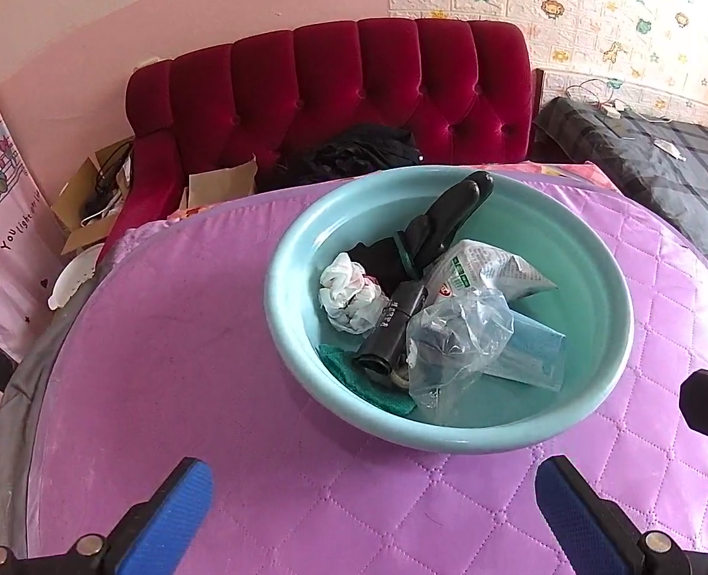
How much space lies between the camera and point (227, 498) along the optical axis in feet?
0.834

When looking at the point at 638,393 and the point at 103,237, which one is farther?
the point at 103,237

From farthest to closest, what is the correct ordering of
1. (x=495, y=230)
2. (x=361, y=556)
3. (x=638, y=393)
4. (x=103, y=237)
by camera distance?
(x=103, y=237) > (x=495, y=230) > (x=638, y=393) > (x=361, y=556)

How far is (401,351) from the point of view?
0.888 ft

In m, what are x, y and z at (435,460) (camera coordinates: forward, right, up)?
(0.266, 0.061, -0.129)

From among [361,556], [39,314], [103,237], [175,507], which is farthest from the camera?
[39,314]

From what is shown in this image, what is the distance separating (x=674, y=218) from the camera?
0.755 meters

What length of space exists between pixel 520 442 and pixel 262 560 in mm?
198

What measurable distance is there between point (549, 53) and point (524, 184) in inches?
48.54

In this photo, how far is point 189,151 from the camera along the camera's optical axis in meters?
1.048

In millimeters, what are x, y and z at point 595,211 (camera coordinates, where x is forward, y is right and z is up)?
(438, 316, 113)

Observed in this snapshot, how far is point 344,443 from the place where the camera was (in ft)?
0.922

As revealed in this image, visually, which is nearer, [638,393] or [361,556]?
[361,556]

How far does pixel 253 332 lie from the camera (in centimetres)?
35.8

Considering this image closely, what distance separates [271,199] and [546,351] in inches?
15.19

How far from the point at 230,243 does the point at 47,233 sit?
4.212 ft

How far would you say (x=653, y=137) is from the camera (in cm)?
103.9

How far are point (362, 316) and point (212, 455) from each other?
168 millimetres

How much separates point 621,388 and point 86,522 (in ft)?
1.624

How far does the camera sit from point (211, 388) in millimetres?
320

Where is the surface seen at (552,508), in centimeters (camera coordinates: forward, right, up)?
(8.6, 5.6, -6.0)

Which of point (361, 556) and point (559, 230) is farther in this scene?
point (559, 230)

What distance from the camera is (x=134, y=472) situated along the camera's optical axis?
0.877 ft
